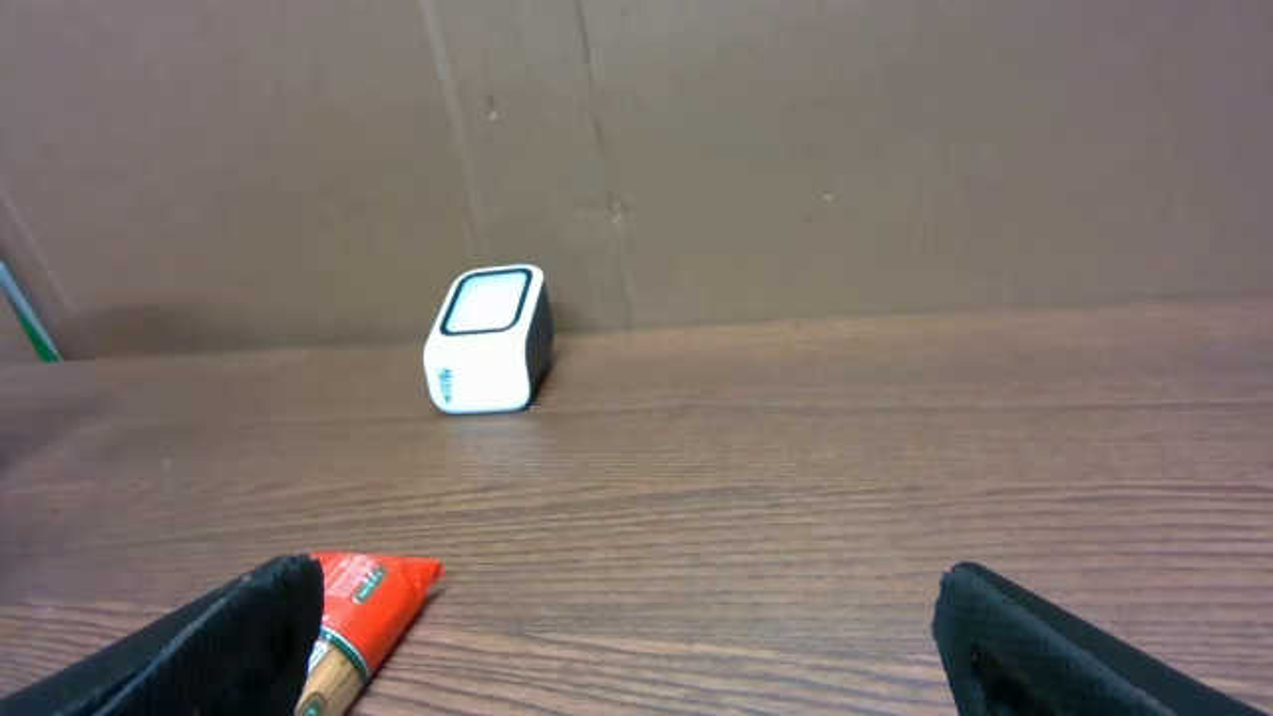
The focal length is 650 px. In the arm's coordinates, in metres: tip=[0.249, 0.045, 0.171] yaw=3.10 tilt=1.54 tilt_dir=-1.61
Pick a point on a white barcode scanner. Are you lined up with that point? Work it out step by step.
White barcode scanner: pixel (488, 347)
Where the gripper would land, going straight down: below the picture
Error right in the picture ~ -0.138 m
Error up in the picture ~ 0.395 m
Picture right, in the arm's axes = (cos(yaw), sin(yaw)) = (cos(3.10), sin(3.10)) = (-0.999, 0.042)
Picture up, in the arm's axes = (-sin(yaw), cos(yaw)) = (-0.042, -0.999)
Move = error right * picture right + error up * picture up = -0.138 * (-0.999, 0.042) + 0.395 * (-0.042, -0.999) = (0.121, -0.400) m
Target = tip + move = (0.249, 0.045) + (0.121, -0.400) = (0.370, -0.355) m
Distance to move = sqrt(0.121**2 + (-0.400)**2) = 0.418 m
Lined up (within 0.02 m)? 0.418 >= 0.02, so no
